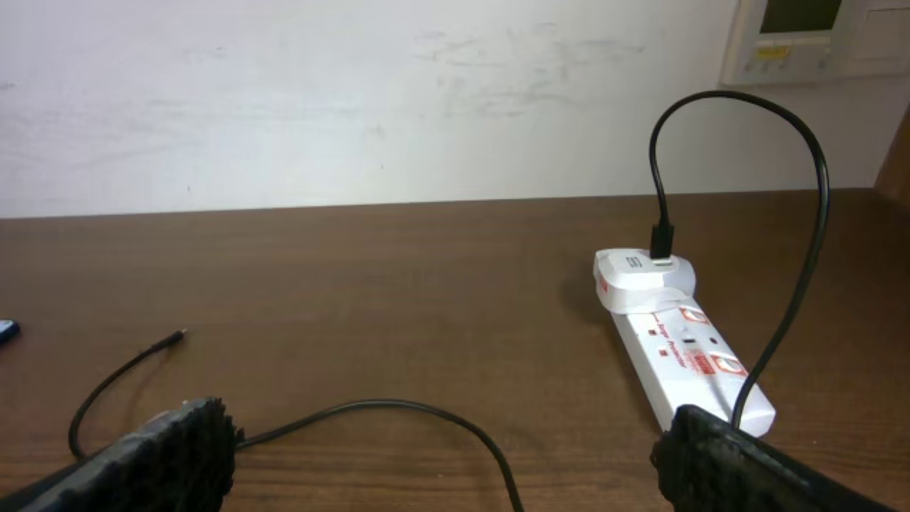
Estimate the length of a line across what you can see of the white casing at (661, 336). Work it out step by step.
Actual span ≈ 6.6 cm
Endpoints: (628, 352), (705, 315)
Apparent span = √((705 − 628)² + (352 − 315)²) = 85 px
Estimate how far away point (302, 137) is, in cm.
58.8
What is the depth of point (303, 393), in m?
0.333
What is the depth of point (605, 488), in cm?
26.2
